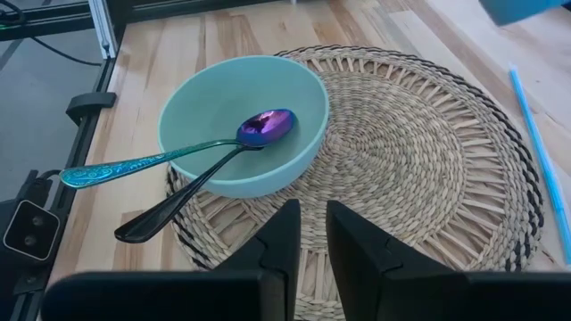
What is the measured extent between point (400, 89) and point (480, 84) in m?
0.11

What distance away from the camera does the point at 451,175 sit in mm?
285

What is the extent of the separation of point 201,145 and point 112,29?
37.7cm

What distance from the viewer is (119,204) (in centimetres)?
29.6

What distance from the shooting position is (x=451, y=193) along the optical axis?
273 mm

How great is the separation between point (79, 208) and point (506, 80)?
0.53 meters

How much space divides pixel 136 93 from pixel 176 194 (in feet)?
0.95

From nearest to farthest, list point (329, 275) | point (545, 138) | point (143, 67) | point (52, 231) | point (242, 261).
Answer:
point (242, 261), point (329, 275), point (52, 231), point (545, 138), point (143, 67)

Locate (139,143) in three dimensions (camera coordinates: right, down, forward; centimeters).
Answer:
(-17.8, -2.3, 34.7)

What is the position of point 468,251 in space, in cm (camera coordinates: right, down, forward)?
(15.2, 7.5, 23.9)

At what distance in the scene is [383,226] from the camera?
258 millimetres

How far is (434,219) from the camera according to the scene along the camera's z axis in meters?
0.26

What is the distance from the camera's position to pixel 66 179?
0.579 feet

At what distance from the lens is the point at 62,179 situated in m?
0.18

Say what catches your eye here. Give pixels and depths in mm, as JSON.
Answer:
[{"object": "black utensil", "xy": [169, 209], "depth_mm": 171}, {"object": "iridescent spoon", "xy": [263, 125], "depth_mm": 283}]

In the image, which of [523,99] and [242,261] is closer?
[242,261]

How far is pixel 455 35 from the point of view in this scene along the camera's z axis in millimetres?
442

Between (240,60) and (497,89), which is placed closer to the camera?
(240,60)
